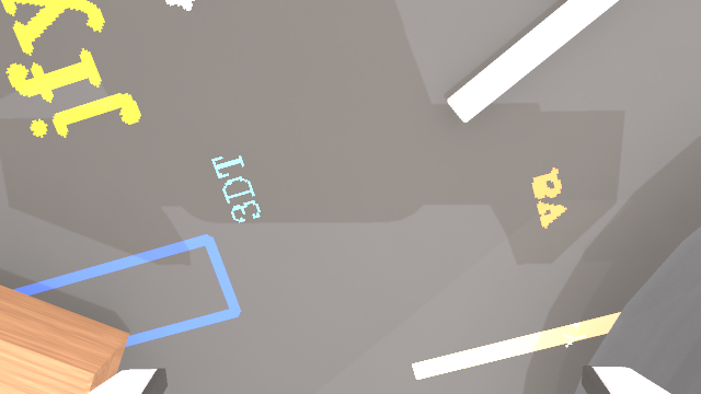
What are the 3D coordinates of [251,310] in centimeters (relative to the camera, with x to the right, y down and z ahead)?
(-2.7, 3.1, 15.7)

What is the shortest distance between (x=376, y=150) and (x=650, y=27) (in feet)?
0.228

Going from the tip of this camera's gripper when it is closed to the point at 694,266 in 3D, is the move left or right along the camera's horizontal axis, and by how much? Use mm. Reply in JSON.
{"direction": "right", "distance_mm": 72}

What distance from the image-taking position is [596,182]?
14.4 centimetres

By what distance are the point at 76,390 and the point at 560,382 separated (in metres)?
0.124

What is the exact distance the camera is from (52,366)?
0.452ft

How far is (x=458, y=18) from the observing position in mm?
136

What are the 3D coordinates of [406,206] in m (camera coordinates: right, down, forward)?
(0.014, 0.002, 0.147)

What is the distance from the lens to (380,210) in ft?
0.486

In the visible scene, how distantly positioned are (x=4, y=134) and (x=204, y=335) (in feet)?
0.239

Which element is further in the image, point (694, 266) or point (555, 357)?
point (555, 357)

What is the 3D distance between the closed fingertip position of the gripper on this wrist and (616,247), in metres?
0.074

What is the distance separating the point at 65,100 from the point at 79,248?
39mm

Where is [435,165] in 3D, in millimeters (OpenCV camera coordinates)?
(21, -8, 145)

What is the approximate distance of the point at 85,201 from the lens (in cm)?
15.1

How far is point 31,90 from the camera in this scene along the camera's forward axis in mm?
144

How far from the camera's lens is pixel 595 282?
15.0cm

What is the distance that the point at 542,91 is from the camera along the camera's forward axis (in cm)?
13.9

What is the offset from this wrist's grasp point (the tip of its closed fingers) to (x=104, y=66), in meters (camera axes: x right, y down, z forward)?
(-0.064, -0.068, 0.025)

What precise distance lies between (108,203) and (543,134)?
111mm

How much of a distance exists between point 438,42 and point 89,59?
0.278 ft

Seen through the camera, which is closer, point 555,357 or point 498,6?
point 498,6

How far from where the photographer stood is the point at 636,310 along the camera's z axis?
0.427ft
